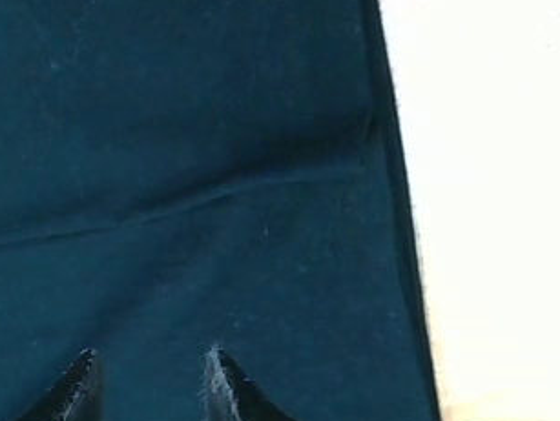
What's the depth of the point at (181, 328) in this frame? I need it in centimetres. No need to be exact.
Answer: Its depth is about 27 cm.
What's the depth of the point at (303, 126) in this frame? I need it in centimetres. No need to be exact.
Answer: Its depth is about 23 cm.
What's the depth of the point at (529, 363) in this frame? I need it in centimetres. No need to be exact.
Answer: Its depth is about 26 cm.
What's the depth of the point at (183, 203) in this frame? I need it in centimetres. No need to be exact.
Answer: Its depth is about 24 cm.
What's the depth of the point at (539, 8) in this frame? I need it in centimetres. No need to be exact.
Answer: Its depth is about 21 cm.
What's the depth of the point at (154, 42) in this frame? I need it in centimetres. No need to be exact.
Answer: Its depth is about 22 cm.
